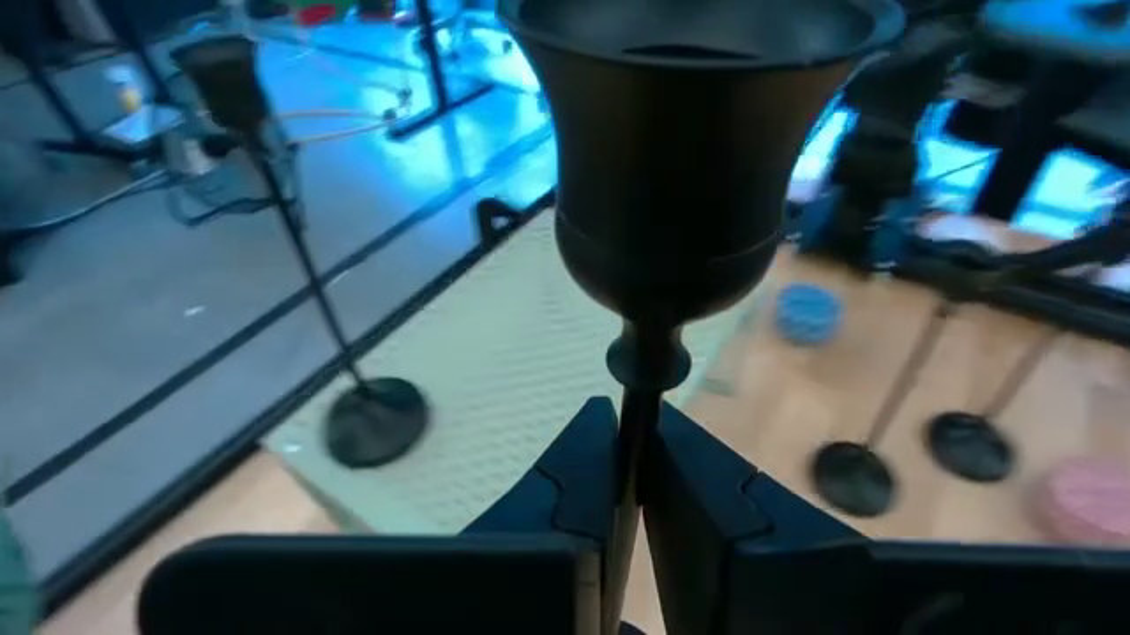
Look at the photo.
Q1. Tell me if the blue puck located at <806, 318> would slide into a 4 centimetres opening without touching the sides. Yes or no?
A1. No.

Q2. The blue puck located at <806, 318> from the speckled pink puck located at <1084, 487>, distance (centimeters)?
A2. 24.8 centimetres.

Q3. Which of the blue puck located at <806, 318> and the speckled pink puck located at <1084, 487> is at the front, depth-wise?
A3. The speckled pink puck.

